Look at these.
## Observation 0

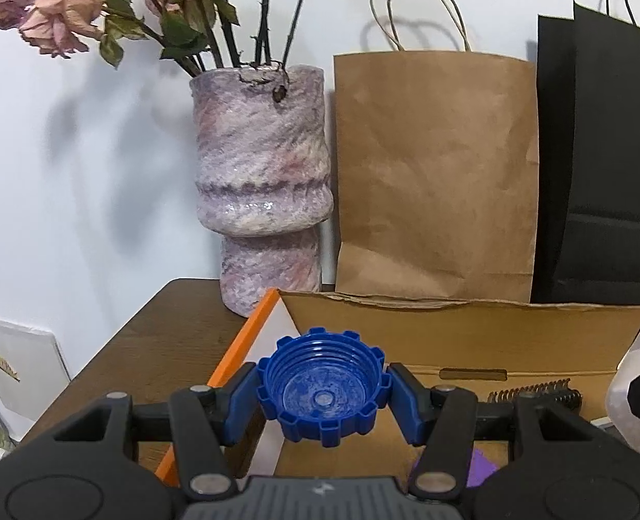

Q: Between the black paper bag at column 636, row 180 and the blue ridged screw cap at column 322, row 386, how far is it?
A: 34.8 cm
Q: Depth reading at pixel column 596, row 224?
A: 28.9 cm
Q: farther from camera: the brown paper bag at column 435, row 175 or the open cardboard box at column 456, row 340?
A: the brown paper bag
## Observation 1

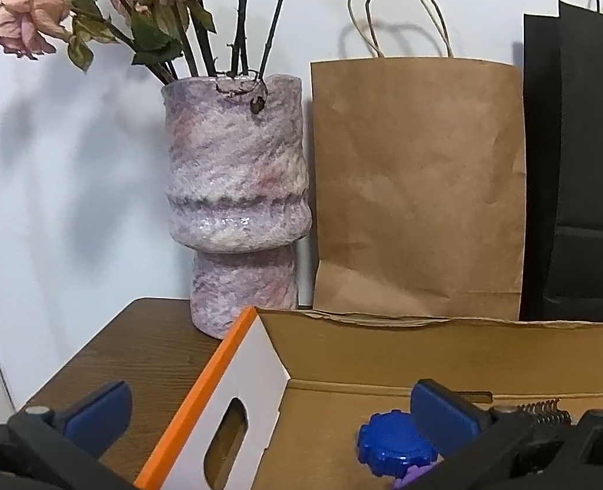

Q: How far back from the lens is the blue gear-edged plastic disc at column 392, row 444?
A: 24.6 cm
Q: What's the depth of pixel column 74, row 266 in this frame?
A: 54.5 cm
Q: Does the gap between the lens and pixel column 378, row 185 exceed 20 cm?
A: yes
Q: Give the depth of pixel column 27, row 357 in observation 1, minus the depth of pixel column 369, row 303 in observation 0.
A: 33.2 cm
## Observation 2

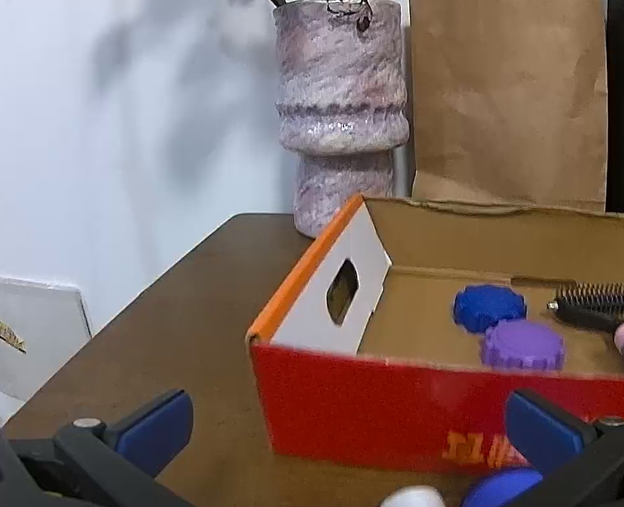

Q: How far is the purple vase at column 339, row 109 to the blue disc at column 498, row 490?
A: 34.6 cm
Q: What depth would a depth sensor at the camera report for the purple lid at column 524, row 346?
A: 27.6 cm
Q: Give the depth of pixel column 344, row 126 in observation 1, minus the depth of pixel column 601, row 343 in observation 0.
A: 14.6 cm
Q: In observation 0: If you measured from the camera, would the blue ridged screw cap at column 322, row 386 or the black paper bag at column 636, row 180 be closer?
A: the blue ridged screw cap
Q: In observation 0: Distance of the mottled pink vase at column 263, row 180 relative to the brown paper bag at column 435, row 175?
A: 16.1 cm
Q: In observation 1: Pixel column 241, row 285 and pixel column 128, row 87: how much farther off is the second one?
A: 7.4 cm
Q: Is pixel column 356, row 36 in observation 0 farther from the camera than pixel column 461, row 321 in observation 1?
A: yes
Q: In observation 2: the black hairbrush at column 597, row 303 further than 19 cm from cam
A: yes
